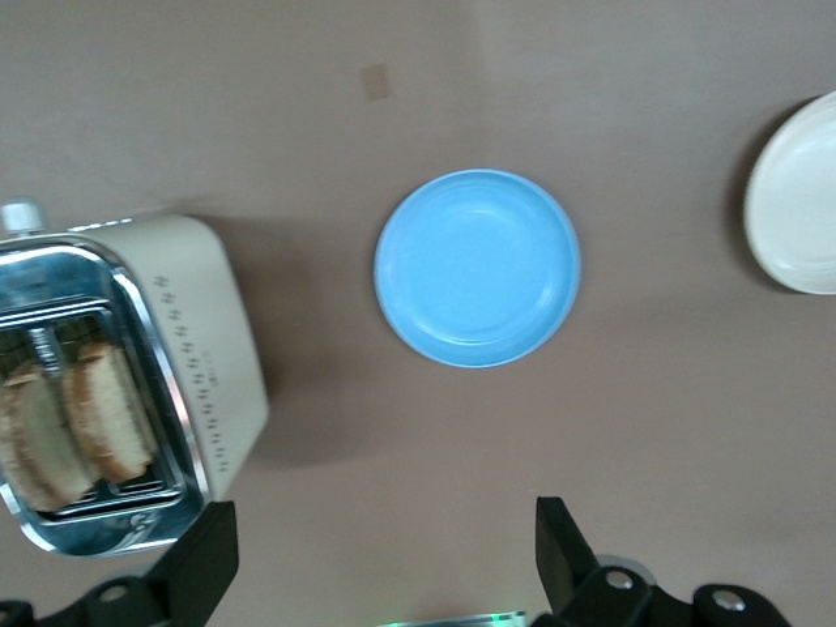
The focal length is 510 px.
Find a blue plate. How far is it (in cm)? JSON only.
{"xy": [477, 260], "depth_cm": 51.2}
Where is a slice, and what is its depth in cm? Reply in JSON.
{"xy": [109, 421], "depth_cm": 33.7}
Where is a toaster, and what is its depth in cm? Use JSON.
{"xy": [146, 286], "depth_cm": 35.3}
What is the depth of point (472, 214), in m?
0.497
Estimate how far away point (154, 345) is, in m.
0.353
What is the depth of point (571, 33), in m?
0.462
